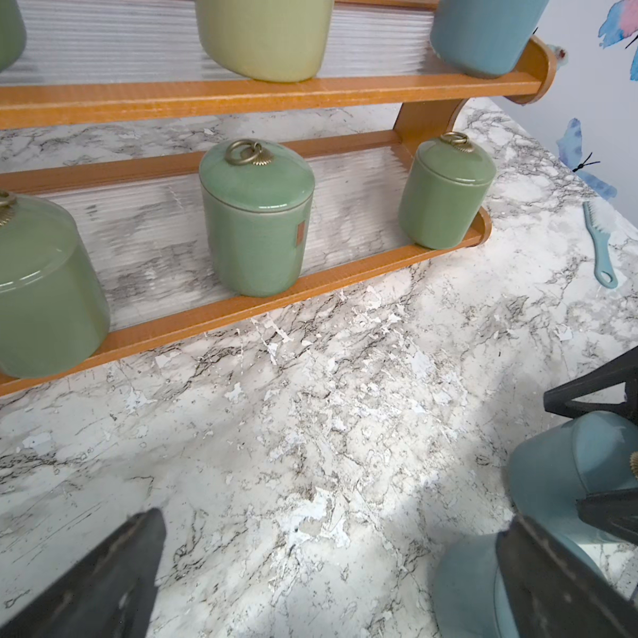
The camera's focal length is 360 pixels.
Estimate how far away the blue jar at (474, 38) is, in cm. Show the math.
Real span ≈ 7.1 cm
Edge pixels: (430, 38), (529, 38)
Span in the image = 529 − 430 = 99 px
Depth = focal length × real span / span in the image = 360 × 7.1 / 99 = 25.8 cm
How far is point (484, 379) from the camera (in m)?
0.34
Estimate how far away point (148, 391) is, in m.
0.26
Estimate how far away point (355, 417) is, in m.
0.29
